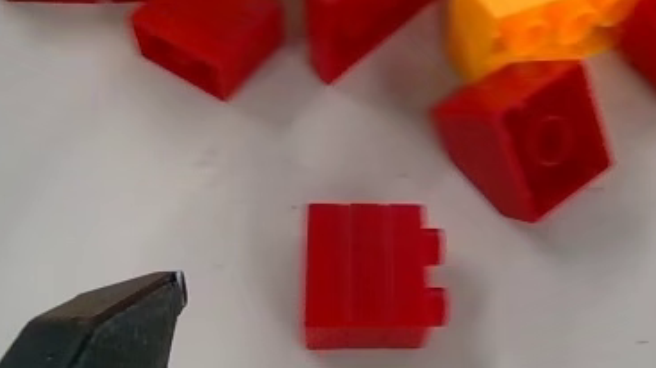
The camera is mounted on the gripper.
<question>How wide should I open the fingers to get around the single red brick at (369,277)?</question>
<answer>2.7cm</answer>
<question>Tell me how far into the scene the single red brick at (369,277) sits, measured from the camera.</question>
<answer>15.2cm</answer>
